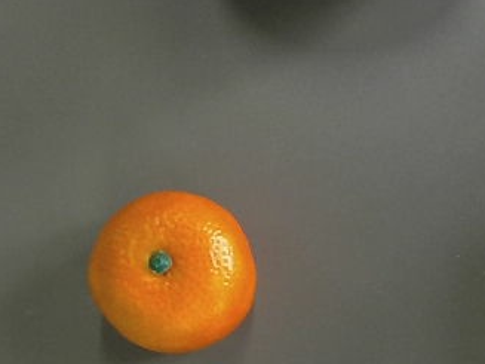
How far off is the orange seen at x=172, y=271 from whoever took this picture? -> That's 28.1 cm.
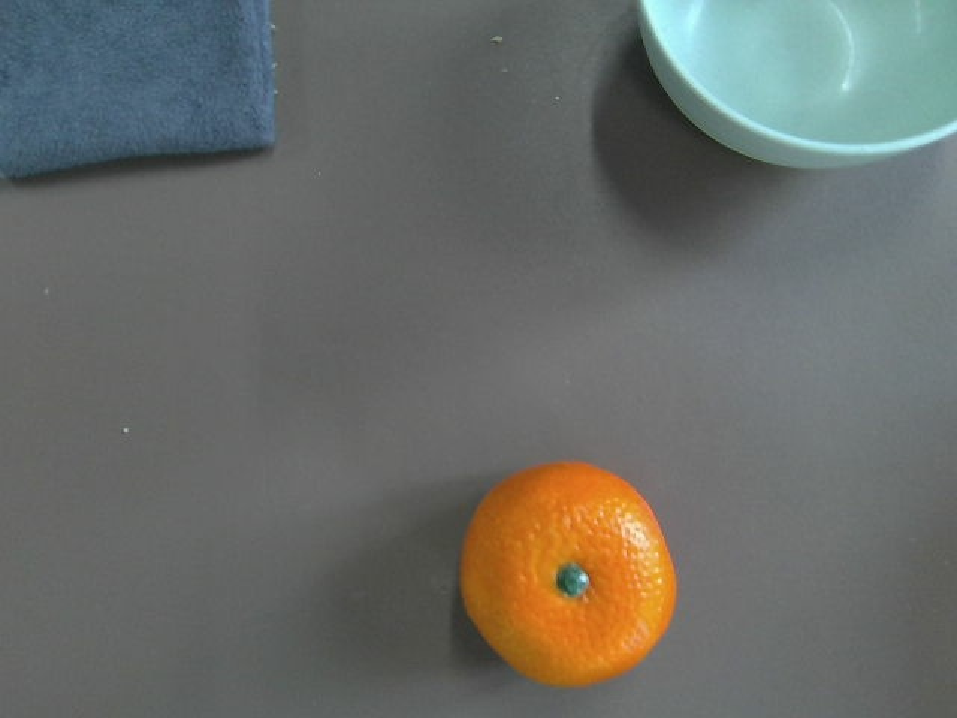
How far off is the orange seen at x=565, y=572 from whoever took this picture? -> That's 19.6 cm.
